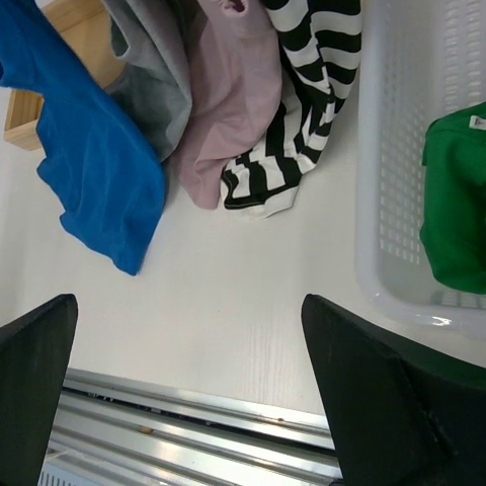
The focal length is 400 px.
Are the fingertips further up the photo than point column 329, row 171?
no
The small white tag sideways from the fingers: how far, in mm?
right: 213 mm
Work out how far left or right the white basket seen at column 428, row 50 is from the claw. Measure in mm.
right: 214 mm
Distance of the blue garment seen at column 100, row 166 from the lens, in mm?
~533 mm
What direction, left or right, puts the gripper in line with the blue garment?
left
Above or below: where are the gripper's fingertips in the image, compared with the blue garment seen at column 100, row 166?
below
